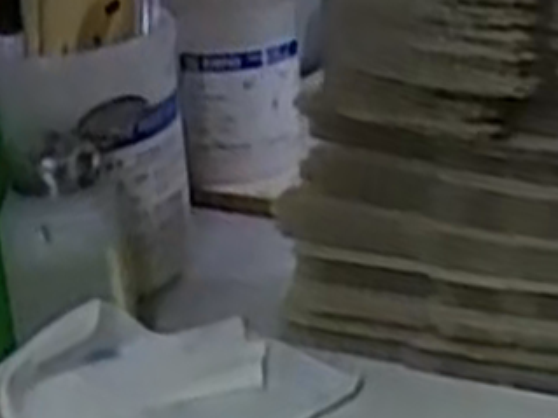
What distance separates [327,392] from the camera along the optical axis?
1.981 ft

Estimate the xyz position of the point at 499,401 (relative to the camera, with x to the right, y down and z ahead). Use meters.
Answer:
(0.097, 0.085, 0.596)

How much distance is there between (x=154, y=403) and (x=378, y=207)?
132 millimetres

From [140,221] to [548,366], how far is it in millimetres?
220

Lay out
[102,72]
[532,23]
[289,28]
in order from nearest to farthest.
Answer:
[532,23], [102,72], [289,28]

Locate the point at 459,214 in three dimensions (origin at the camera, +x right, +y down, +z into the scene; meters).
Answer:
(0.078, 0.002, 0.590)

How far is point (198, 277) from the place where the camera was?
0.725m

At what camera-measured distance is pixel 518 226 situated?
0.579 metres

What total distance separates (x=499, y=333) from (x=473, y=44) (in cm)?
13.0

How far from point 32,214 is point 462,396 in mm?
208

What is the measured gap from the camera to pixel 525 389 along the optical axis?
0.594 metres

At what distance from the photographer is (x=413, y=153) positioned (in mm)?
605

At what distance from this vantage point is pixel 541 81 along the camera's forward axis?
21.31 inches

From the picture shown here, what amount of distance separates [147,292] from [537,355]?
0.204 meters

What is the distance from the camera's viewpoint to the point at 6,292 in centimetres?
63.3

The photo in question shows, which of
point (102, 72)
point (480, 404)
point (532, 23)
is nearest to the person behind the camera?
point (532, 23)

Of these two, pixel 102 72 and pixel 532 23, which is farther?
pixel 102 72

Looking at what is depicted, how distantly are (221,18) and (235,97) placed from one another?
51 mm

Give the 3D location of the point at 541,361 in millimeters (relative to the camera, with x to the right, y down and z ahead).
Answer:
(114, 66, 587)

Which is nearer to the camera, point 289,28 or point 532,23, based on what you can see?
point 532,23

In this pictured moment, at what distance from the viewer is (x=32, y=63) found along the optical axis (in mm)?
641

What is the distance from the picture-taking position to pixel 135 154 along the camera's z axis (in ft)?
2.197
